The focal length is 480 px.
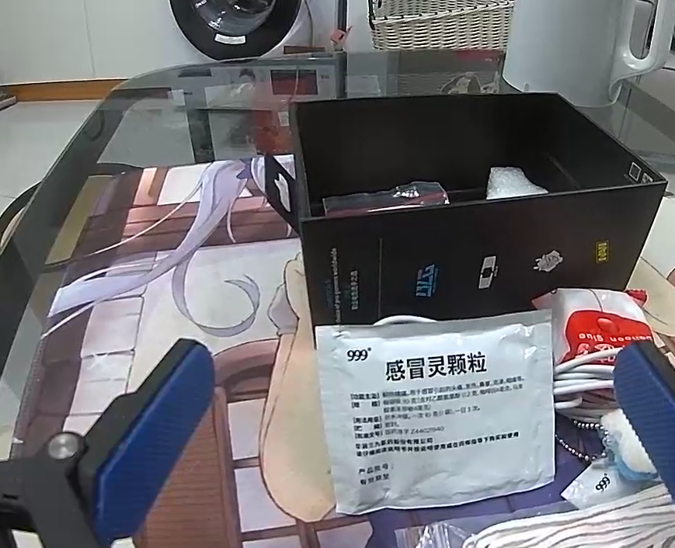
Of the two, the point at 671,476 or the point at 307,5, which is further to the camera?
the point at 307,5

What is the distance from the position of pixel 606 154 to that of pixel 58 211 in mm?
376

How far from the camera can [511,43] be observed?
0.474m

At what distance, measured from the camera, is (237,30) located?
1256 millimetres

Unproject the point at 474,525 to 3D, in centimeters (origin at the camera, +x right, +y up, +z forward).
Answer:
(4.6, -9.5, 15.4)

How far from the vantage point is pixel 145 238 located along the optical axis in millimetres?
289

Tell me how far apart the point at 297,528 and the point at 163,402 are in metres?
0.095

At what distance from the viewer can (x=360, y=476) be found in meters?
0.160

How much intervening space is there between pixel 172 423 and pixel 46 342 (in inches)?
6.96

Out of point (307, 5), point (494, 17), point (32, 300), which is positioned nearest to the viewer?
point (32, 300)

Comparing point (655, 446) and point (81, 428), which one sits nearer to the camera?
point (655, 446)

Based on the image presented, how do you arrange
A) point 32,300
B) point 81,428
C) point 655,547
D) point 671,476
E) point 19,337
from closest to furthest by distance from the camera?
point 671,476, point 655,547, point 81,428, point 19,337, point 32,300

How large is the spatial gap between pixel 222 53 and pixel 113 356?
1.303 meters

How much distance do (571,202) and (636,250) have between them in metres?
0.066

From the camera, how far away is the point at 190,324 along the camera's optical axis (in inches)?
9.28

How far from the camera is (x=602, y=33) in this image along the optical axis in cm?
39.3

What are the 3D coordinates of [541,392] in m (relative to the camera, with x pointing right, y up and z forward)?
(0.074, -0.046, 0.162)

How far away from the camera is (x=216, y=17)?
1.277m

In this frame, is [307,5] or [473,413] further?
[307,5]

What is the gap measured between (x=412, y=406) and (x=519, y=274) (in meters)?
0.090

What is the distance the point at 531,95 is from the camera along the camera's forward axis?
0.890ft

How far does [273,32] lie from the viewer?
1214 millimetres

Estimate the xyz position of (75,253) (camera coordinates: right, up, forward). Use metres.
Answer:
(-0.172, 0.007, 0.279)
